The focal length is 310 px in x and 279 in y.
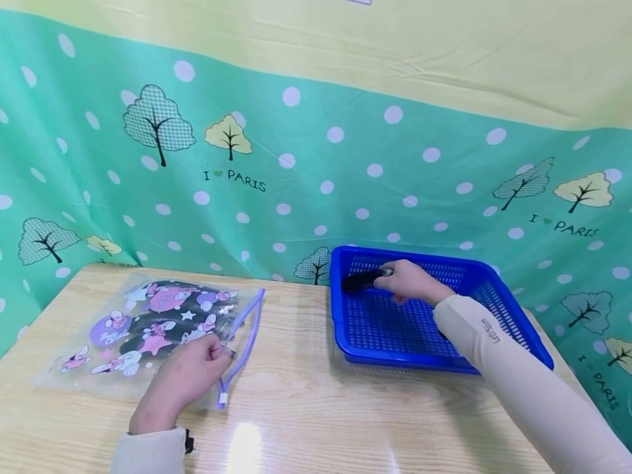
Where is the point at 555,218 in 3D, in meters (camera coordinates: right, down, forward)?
(0.435, -0.038, 0.578)

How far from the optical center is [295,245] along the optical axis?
614 millimetres

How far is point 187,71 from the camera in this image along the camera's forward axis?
409 mm

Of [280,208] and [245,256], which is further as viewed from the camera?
[245,256]

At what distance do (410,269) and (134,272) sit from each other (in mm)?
558

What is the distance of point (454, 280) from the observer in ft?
2.295

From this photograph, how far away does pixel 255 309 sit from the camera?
57.6 cm

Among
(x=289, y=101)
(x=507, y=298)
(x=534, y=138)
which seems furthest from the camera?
(x=507, y=298)

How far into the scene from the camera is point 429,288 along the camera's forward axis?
1.532ft

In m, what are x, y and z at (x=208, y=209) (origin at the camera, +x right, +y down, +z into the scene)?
(-0.191, -0.055, 0.537)

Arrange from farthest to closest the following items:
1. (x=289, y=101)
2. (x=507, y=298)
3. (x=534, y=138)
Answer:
(x=507, y=298), (x=534, y=138), (x=289, y=101)

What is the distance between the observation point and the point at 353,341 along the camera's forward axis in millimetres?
578

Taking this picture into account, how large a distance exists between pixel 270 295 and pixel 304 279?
85mm

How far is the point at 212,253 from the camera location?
0.617 metres

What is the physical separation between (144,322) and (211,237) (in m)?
0.193

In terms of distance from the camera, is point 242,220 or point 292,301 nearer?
point 242,220

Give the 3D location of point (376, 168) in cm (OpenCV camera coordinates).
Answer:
(10.2, -12.9, 52.5)

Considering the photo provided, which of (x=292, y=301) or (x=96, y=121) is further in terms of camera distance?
(x=292, y=301)

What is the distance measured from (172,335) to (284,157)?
1.188 feet

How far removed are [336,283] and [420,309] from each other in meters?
0.227

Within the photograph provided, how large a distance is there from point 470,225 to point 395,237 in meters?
0.144

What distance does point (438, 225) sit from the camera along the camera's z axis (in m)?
0.608

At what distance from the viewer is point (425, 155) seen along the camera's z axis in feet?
1.637
